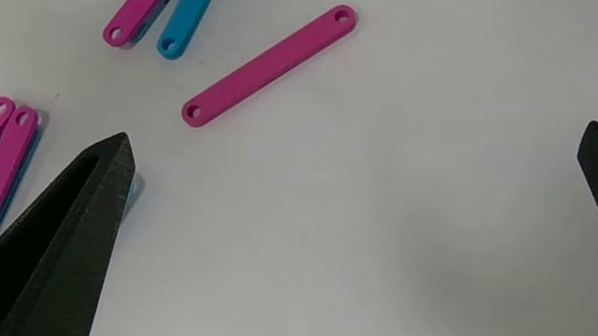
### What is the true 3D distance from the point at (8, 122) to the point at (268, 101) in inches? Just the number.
6.9

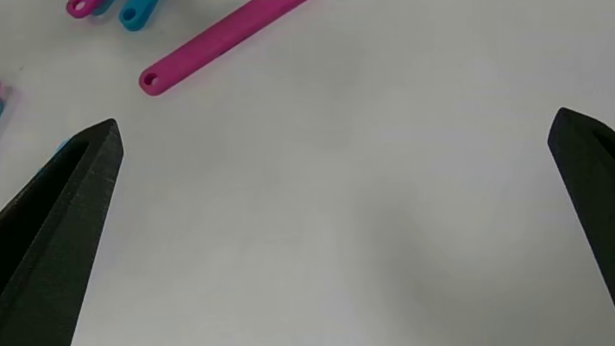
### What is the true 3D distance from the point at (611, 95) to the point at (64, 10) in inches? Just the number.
13.8

